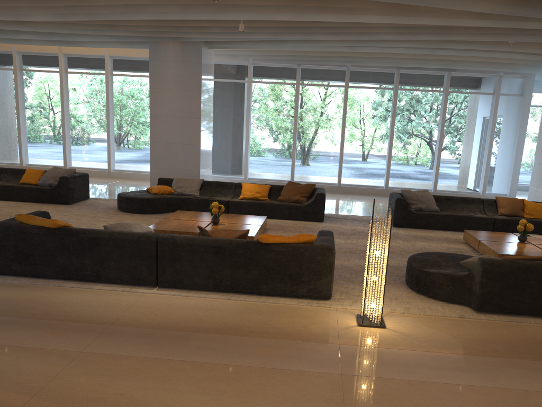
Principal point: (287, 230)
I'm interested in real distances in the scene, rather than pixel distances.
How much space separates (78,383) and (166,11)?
6.98 m

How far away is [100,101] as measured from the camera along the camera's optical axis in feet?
45.6

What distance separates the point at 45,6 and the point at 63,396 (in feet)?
27.0

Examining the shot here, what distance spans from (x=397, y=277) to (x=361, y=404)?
2.96 m

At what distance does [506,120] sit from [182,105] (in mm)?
8878

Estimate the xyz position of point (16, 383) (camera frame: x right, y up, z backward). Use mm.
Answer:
(-1812, -1026, -3144)

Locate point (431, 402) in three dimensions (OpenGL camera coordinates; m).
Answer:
(0.98, -1.17, -3.20)

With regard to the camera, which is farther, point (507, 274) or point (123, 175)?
point (123, 175)

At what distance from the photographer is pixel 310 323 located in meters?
4.39

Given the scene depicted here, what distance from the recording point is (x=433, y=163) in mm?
13593

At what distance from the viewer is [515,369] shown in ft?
12.2

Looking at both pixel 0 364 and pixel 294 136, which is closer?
pixel 0 364

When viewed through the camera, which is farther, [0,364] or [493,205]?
[493,205]

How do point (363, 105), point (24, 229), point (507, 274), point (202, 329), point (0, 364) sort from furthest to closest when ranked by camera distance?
point (363, 105), point (24, 229), point (507, 274), point (202, 329), point (0, 364)

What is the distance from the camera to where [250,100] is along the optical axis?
44.1ft

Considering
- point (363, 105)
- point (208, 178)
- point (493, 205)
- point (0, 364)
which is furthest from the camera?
point (363, 105)

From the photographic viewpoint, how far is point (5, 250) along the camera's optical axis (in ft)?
16.6

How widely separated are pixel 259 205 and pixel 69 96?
8407 millimetres

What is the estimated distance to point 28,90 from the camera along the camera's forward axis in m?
14.0

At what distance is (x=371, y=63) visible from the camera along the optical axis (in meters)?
12.4

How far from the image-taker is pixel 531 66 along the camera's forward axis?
11999 millimetres

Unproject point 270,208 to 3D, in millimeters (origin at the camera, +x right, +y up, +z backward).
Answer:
(-321, 429, -9117)

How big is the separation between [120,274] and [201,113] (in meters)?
7.01
